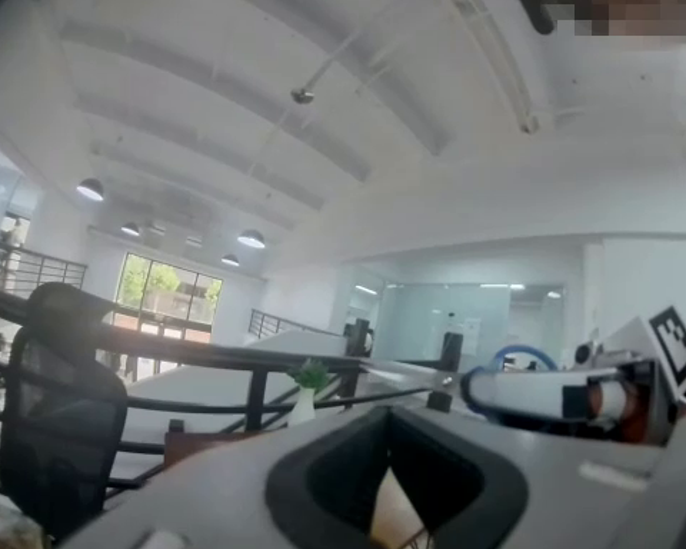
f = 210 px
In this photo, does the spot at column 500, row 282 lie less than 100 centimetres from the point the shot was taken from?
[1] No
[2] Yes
1
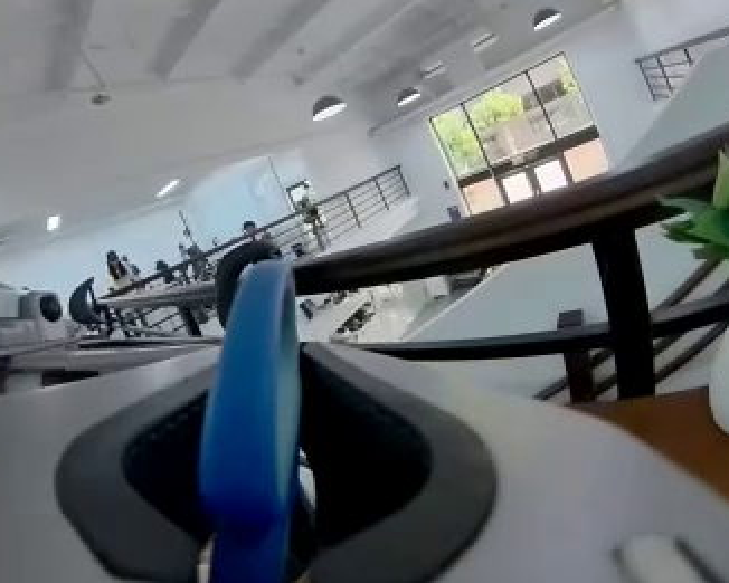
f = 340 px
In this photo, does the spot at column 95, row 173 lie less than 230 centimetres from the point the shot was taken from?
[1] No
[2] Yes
1
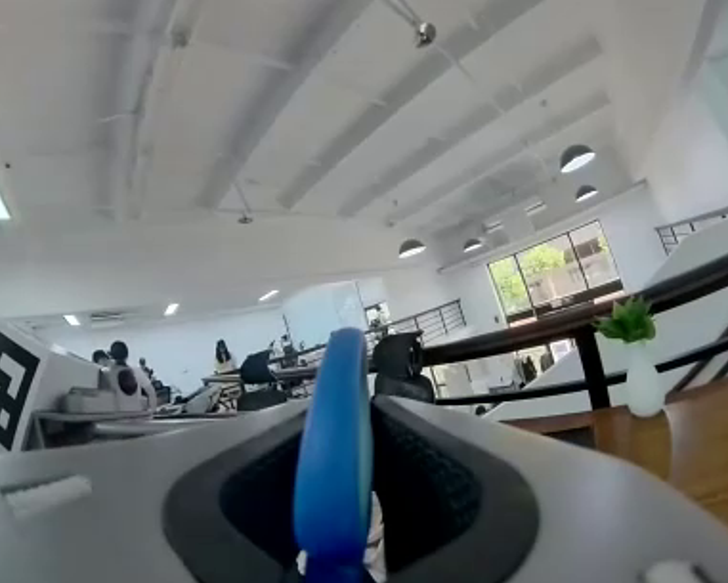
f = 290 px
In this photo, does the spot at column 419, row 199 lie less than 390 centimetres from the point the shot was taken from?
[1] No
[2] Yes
1
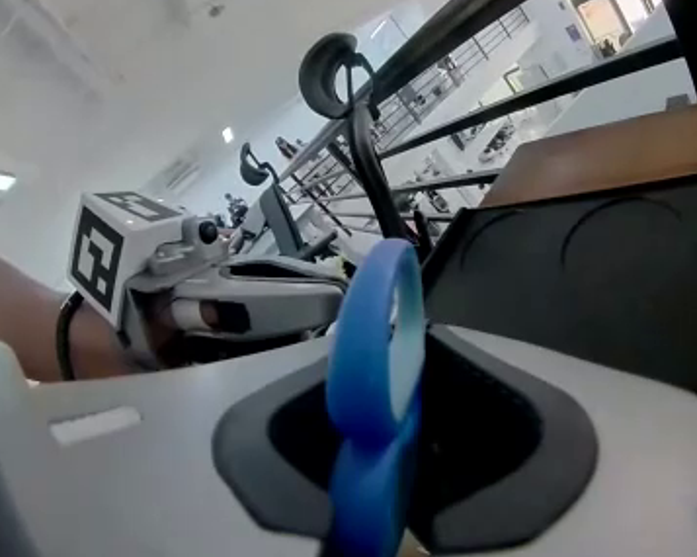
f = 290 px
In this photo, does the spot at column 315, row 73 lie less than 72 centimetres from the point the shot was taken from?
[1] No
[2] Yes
2
